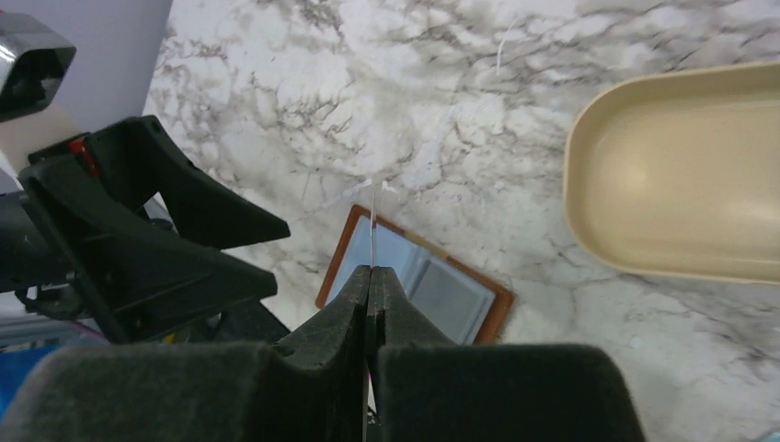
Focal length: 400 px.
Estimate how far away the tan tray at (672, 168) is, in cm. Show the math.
Actual size ≈ 10.4 cm
Edges: (671, 74), (671, 274)
Apparent size = 274 − 74 = 200 px
Depth = focal length × actual size ÷ apparent size = 400 × 10.4 ÷ 200 = 20.8 cm
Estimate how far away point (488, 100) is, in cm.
29.5
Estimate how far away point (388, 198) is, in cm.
34.2
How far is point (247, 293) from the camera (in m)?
0.221
